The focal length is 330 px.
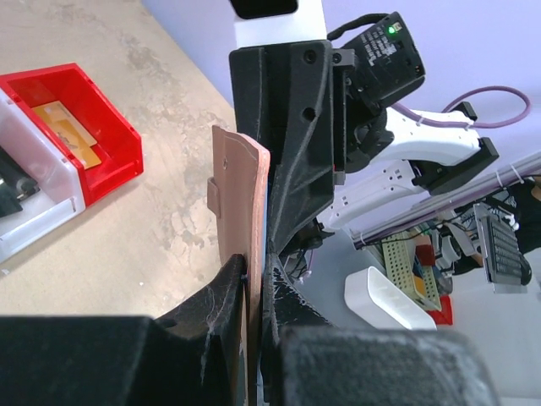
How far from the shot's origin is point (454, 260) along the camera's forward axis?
148.3cm

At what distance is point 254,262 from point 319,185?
0.378ft

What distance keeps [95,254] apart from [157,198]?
0.150 m

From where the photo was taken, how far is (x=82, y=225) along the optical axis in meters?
0.467

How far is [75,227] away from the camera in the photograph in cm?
45.9

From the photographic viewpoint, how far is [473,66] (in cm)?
68.2

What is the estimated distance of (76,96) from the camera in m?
0.505

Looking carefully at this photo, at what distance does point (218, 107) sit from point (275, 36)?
653 millimetres

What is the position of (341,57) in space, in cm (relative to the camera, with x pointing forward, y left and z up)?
(20.2, -4.1, 9.1)

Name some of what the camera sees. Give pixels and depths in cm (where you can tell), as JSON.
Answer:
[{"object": "red bin", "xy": [114, 165], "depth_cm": 54.0}, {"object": "pinkish-brown card holder", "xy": [241, 194]}]

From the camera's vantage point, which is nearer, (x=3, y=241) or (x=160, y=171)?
(x=3, y=241)

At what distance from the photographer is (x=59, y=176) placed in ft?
1.368

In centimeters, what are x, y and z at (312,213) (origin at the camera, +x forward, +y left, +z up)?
(20.7, -2.4, -0.5)

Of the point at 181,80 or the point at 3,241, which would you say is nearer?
the point at 3,241

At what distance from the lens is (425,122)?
40.6 centimetres

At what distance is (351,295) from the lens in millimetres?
830

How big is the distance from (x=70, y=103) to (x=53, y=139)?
14.2cm

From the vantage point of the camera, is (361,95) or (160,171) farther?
(160,171)
